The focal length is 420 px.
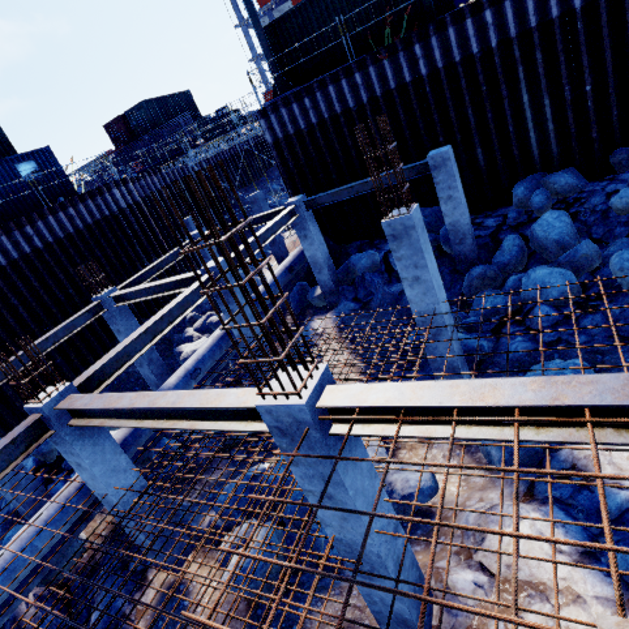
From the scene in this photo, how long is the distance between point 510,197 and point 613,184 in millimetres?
2872

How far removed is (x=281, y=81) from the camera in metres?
15.2

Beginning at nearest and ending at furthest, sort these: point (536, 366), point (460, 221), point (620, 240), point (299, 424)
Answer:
point (299, 424) → point (536, 366) → point (620, 240) → point (460, 221)

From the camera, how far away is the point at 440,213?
1468 cm

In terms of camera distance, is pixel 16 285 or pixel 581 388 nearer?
pixel 581 388

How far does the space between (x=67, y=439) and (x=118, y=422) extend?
1.37m

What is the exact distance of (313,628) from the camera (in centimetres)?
655

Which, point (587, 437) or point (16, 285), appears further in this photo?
point (16, 285)

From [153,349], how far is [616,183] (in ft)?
48.7

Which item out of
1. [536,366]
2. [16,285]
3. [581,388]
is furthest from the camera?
[16,285]

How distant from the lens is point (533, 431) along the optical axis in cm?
340

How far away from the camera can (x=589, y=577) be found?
5347 millimetres

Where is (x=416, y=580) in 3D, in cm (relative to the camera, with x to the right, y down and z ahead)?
(133, 347, 568)

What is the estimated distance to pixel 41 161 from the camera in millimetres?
18579

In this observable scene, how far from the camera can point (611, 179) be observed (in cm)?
1185

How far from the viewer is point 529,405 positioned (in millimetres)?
3167

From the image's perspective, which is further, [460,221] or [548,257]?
[460,221]

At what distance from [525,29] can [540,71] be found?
1197 millimetres

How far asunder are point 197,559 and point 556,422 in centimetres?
792

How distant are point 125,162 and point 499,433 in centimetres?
3798

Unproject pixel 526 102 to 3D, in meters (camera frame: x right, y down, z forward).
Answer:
(6.20, -6.24, 12.25)

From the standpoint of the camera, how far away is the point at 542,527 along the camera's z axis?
5.96 metres

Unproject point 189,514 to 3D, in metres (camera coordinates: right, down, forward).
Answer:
(-2.95, 4.70, 9.94)
